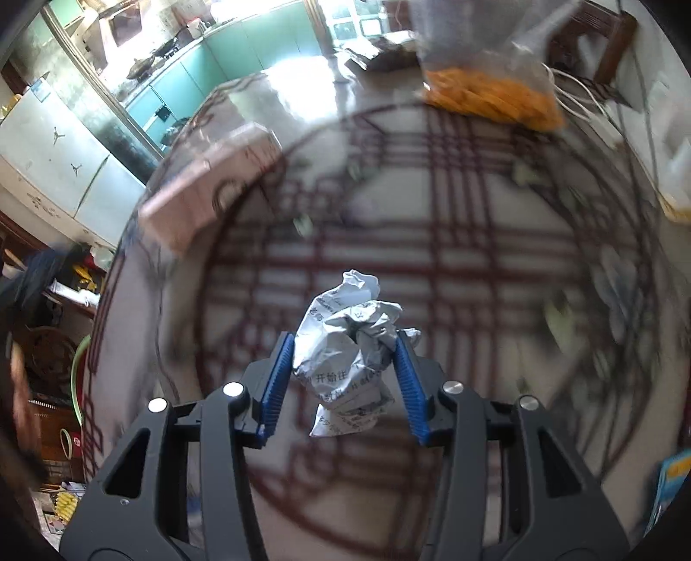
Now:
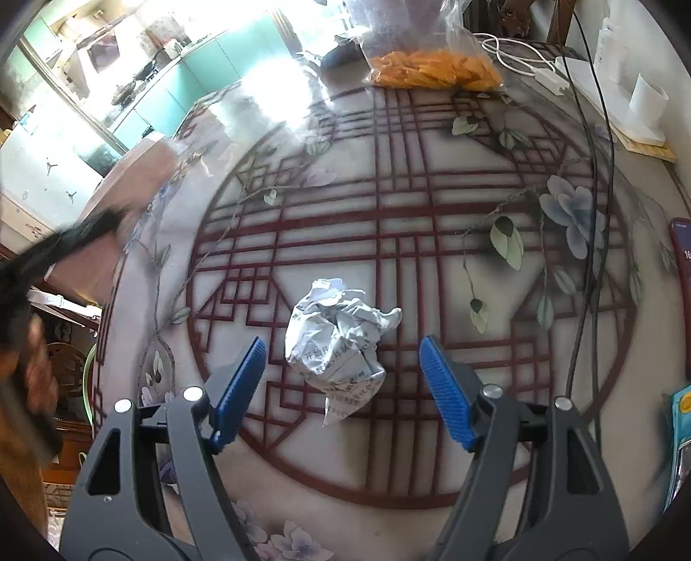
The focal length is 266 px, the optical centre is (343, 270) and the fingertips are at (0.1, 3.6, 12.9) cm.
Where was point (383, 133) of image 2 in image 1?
[440, 167]
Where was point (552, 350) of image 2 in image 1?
[578, 429]
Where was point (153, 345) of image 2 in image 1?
[154, 373]
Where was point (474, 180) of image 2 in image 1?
[535, 242]
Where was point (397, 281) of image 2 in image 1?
[448, 355]
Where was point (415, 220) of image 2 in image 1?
[473, 284]
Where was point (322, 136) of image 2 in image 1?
[368, 157]
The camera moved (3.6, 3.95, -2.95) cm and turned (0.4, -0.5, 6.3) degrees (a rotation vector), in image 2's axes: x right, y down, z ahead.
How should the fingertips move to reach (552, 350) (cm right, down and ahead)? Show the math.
Same point in image 1: (578, 429)
Lens distortion: too large to triangulate
Estimated depth ≈ 12.8 cm
Right of the camera ≈ 13.6 cm
Down from the camera ≈ 5.2 cm
Offset = (right, down, depth) - fingertips = (13.6, 5.2, 12.8) - (0.1, 3.6, 12.9) = (13.5, 1.6, -0.1) cm
Between the fingers? no
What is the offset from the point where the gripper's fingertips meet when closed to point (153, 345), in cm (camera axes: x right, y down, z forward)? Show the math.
Same point in image 1: (154, 373)
Lens distortion: too large to triangulate
Estimated depth ≈ 22.4 cm
Right of the camera ≈ -20.5 cm
Down from the camera ≈ 8.1 cm
Offset = (right, down, depth) - fingertips = (-20.5, 8.1, 22.4) - (0.1, 3.6, 12.9) = (-20.6, 4.5, 9.5) cm
Between the fingers? no
